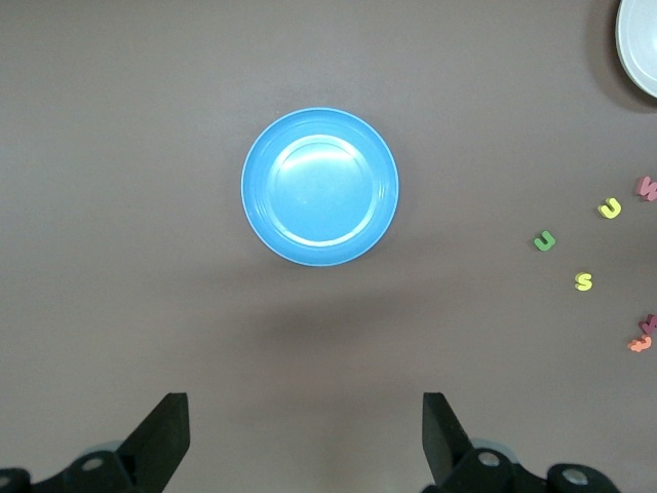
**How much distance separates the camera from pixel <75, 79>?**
48.5 centimeters.

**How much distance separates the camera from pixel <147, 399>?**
56.4 centimeters.

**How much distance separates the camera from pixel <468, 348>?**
57.0 centimeters.

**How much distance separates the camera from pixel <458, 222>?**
53.7 centimeters.

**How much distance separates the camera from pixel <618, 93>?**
51.5 centimeters.

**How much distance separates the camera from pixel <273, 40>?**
48.7 centimeters.

